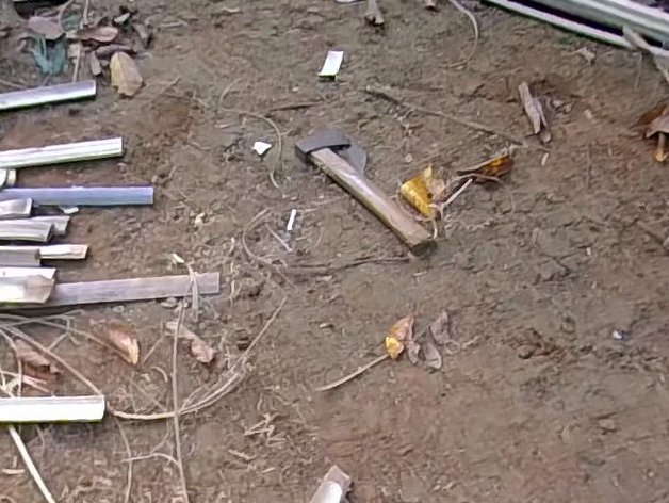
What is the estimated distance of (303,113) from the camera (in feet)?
3.369

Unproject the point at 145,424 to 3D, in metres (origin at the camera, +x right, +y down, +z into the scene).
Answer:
(-0.218, 0.199, 0.702)

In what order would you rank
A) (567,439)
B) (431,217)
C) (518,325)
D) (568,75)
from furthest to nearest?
(568,75), (431,217), (518,325), (567,439)

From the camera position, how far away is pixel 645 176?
0.909 m

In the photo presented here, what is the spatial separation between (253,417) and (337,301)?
185 mm

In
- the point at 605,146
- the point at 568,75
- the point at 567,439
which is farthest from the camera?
the point at 568,75

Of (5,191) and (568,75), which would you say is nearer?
(5,191)

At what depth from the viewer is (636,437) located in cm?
67.5

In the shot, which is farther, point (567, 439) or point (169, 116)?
point (169, 116)

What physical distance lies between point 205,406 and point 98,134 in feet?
1.739

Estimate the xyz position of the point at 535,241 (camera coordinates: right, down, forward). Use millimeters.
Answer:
(278, -14, 845)

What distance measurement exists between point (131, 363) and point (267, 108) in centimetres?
49.6

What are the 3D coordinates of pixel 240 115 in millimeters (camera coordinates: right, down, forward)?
(-159, -229, 1030)

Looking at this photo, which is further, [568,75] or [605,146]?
[568,75]

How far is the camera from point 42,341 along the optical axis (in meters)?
0.779

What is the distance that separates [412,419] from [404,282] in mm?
187

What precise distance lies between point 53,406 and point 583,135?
847mm

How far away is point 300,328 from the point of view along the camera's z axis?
30.45 inches

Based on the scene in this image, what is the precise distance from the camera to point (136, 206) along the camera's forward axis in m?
0.919

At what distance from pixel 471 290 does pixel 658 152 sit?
39.2 centimetres

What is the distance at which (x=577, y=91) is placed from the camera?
3.402 feet

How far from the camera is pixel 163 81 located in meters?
1.091

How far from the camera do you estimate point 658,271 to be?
80.8cm
